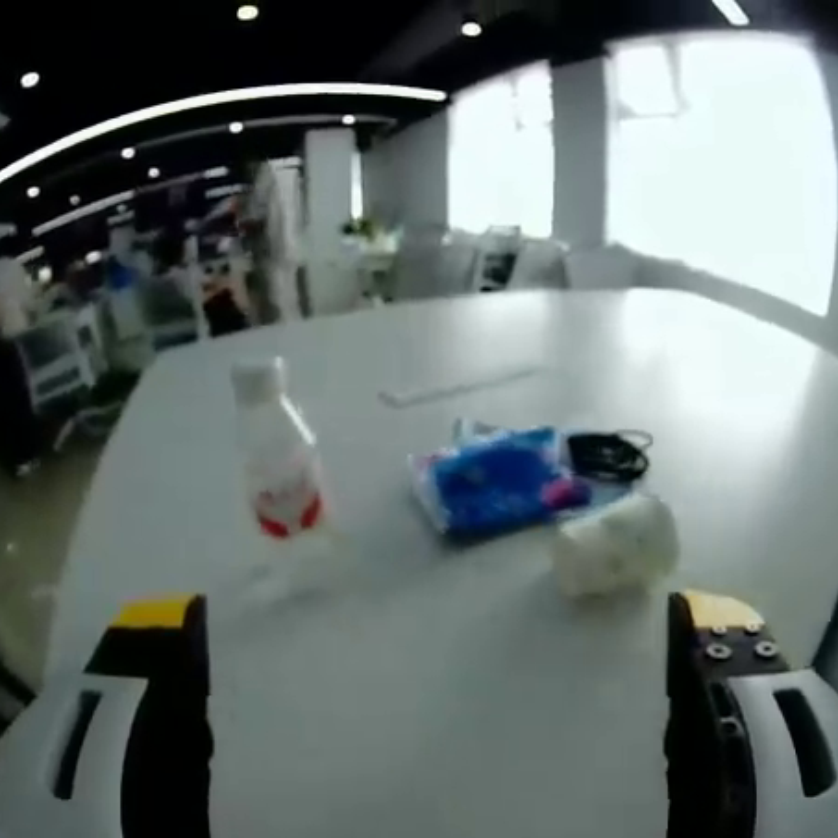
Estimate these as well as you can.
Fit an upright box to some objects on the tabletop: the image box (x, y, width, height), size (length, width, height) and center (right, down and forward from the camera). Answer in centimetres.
1. white paper roll: [553, 494, 126, 104]; [8.9, 5.4, 6.3]; [14.4, 10.5, 25.1] cm

